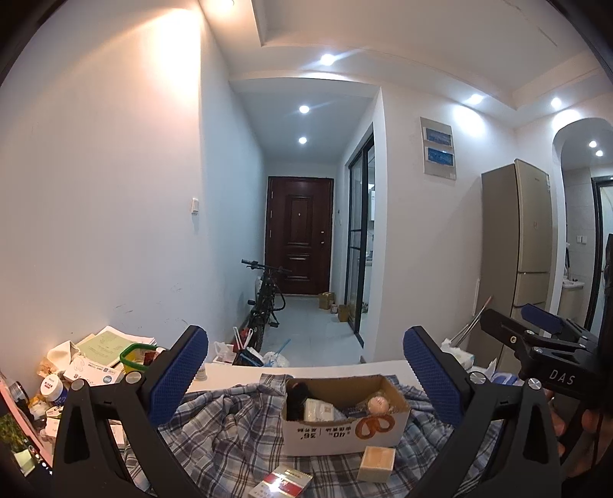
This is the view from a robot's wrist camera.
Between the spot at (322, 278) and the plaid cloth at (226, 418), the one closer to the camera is the plaid cloth at (226, 418).
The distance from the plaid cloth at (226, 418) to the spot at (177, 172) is 1.14 metres.
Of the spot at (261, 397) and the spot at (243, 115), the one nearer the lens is the spot at (261, 397).
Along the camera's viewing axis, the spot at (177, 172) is 1.04 metres out.
